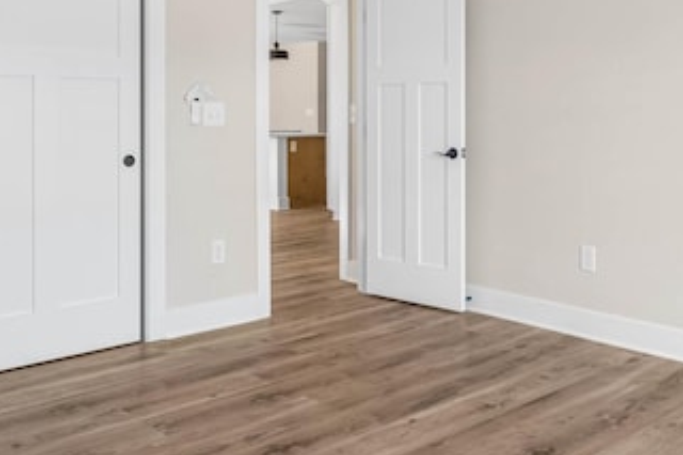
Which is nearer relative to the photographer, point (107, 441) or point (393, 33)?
point (107, 441)

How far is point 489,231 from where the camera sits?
4.54m

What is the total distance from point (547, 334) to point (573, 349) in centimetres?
28

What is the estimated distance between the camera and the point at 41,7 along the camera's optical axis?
374 centimetres

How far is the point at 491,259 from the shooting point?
179 inches

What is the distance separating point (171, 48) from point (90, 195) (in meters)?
0.85

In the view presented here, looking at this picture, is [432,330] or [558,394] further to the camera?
[432,330]

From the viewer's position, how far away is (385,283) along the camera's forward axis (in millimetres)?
5014

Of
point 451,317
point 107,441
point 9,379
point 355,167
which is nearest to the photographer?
point 107,441

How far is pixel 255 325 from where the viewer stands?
4.49 m

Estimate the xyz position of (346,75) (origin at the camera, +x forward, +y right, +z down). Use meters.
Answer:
(5.60, 0.04, -1.10)

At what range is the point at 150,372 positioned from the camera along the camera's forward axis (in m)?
3.76

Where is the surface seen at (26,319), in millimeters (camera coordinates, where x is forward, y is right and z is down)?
(3884, -1445, 409)

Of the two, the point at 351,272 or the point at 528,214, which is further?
the point at 351,272

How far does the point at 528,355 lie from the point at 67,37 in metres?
2.69

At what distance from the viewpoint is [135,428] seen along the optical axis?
10.2 ft

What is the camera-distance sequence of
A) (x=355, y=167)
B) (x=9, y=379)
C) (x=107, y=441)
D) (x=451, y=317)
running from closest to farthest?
(x=107, y=441)
(x=9, y=379)
(x=451, y=317)
(x=355, y=167)

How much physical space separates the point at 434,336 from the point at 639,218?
1.22 m

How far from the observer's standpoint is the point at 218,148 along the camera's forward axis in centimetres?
437

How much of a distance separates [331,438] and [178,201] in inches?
70.8

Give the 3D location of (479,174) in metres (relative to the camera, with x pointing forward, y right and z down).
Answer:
(4.56, 0.81, -0.32)

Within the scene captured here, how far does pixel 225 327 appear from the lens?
14.6 feet

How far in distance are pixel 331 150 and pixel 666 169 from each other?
5.99 metres
